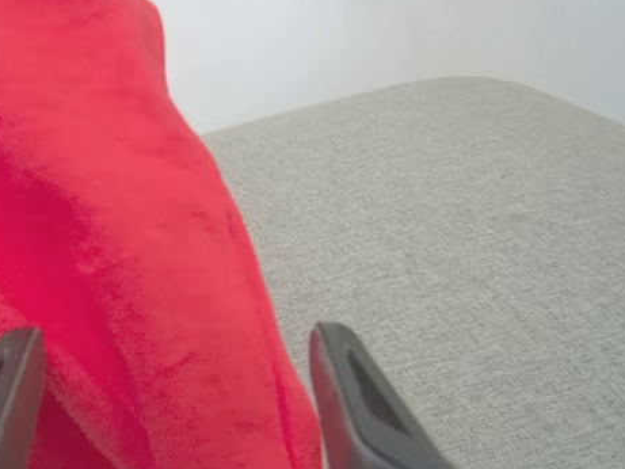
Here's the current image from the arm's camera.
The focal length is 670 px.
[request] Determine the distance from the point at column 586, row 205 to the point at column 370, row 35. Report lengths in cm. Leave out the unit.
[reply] 37.1
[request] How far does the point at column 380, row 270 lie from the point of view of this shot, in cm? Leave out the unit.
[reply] 28.9
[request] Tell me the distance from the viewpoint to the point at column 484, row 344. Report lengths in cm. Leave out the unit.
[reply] 24.5
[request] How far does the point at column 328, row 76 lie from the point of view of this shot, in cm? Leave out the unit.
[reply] 65.5
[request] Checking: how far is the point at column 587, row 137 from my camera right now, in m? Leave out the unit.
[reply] 0.411
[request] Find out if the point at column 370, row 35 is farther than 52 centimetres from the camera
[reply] yes
